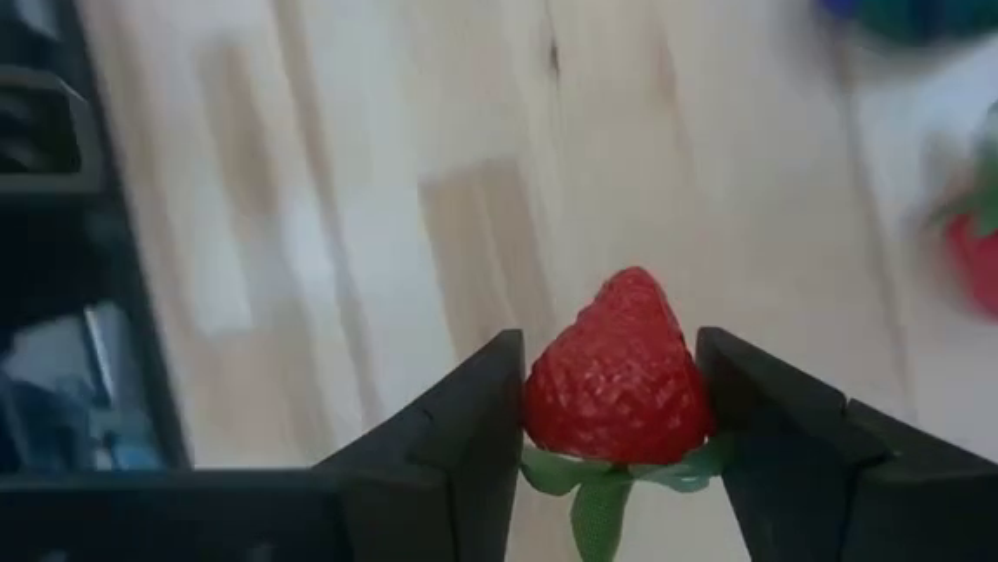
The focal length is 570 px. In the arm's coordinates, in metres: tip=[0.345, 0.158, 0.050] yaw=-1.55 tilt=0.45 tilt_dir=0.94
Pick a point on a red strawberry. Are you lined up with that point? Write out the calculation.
Red strawberry: at (616, 390)
Spot straight below the gripper: (612, 348)
Offset right in the picture ≈ 0.007 m
Offset up in the picture ≈ -0.001 m
Picture right, in the arm's axes = (cos(yaw), sin(yaw)) = (cos(-1.55), sin(-1.55)) = (0.021, -1.000)
Picture up, in the arm's axes = (-sin(yaw), cos(yaw)) = (1.000, 0.021)
Move = offset right × picture right + offset up × picture up = 0.007 × (0.021, -1.000) + (-0.001) × (1.000, 0.021) = (-0.001, -0.007) m
Goal = tip + move = (0.345, 0.158) + (-0.001, -0.007) = (0.344, 0.151) m
Length of the move = √((-0.001)² + (-0.007)²) = 0.007 m
Lined up (within 0.02 m)? 0.007 < 0.02, so yes
